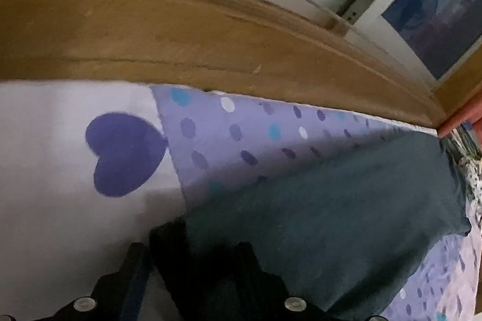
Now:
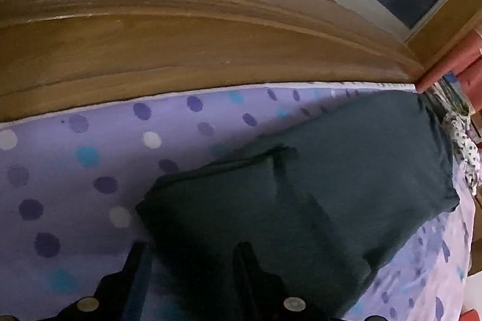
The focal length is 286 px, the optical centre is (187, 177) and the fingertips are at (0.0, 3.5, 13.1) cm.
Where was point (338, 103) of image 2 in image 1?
[389, 134]
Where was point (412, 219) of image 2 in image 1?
[426, 244]
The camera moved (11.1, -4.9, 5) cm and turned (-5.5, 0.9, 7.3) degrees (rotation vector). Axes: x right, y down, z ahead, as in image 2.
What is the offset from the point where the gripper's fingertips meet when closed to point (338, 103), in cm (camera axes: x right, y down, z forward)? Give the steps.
In image 1: (389, 134)
Lens distortion: too large to triangulate
Depth by eye ≈ 28.8 cm
Right of the camera ≈ 17.4 cm
Down from the camera ≈ -8.6 cm
From the fingertips = (right, down, depth) − fingertips = (17.4, -8.6, 28.8) − (0.0, 3.5, 13.1) = (17.4, -12.1, 15.7) cm
Between the fingers? no
